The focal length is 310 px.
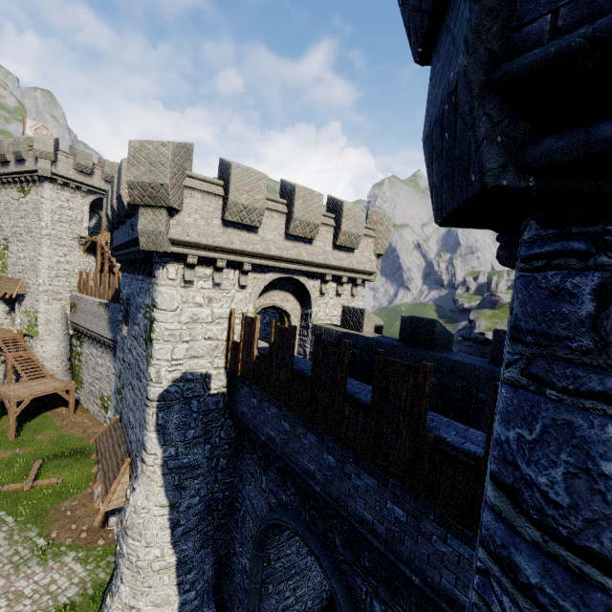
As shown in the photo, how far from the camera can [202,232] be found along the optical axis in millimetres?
10062

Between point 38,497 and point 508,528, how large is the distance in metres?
24.2

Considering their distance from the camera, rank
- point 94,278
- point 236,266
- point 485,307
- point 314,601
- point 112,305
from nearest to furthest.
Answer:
1. point 236,266
2. point 314,601
3. point 112,305
4. point 94,278
5. point 485,307

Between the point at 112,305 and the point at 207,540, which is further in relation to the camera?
the point at 112,305

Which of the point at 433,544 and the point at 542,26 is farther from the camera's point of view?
the point at 433,544

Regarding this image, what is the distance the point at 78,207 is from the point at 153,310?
26.5 m

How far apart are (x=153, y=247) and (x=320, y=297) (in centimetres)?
723

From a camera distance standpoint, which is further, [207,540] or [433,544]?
[207,540]

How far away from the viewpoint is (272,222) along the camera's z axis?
11.6m

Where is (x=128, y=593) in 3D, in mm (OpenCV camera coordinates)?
(-6001, 9721, 10352)

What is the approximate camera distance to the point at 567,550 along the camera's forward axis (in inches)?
63.9

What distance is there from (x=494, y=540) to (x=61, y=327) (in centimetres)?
3516

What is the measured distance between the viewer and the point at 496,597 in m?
1.92

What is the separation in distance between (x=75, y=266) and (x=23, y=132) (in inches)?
600

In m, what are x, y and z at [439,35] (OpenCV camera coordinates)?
(0.95, -1.92, 2.17)

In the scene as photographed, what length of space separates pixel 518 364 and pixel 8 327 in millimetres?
41067

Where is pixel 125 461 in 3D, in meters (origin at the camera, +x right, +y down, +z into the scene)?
(-7.12, 6.14, 12.09)

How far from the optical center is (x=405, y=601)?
5984 mm

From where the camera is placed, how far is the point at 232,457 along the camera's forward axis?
40.1ft

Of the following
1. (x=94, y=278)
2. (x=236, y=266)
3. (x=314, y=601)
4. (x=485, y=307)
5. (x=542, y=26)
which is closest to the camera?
(x=542, y=26)

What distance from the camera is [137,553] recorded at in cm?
1022

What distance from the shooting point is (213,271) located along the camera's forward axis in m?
10.8

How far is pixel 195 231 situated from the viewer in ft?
32.6
